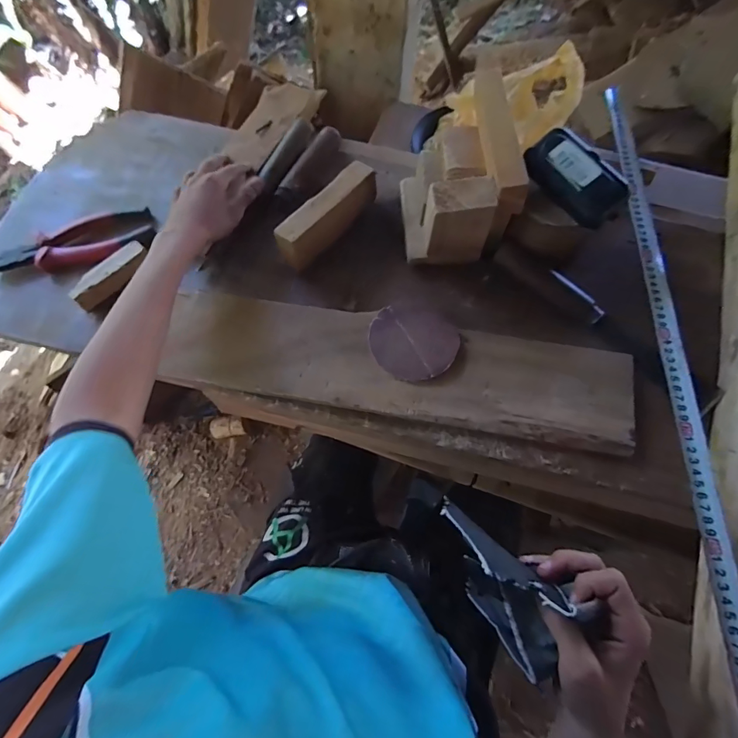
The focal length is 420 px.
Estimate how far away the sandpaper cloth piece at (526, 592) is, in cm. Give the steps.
Opposite edges: (441, 503), (602, 615)
Actual size ~ 13.8 cm
Size in pixels = sqrt((602 - 441)**2 + (615 - 503)**2) = 196 px
Distance = focal length * actual size / size in pixels = 420 * 13.8 / 196 = 29.6 cm
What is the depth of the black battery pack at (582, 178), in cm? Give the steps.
Opposite edges: (536, 142), (613, 211)
Actual size ~ 10.2 cm
Size in pixels = sqrt((613 - 536)**2 + (211 - 142)**2) = 103 px
Distance = focal length * actual size / size in pixels = 420 * 10.2 / 103 = 41.6 cm
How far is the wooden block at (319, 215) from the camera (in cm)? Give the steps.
Opposite edges: (281, 255), (375, 173)
Actual size ~ 14.1 cm
Size in pixels = sqrt((375 - 281)**2 + (255 - 173)**2) = 125 px
Distance = focal length * actual size / size in pixels = 420 * 14.1 / 125 = 47.4 cm
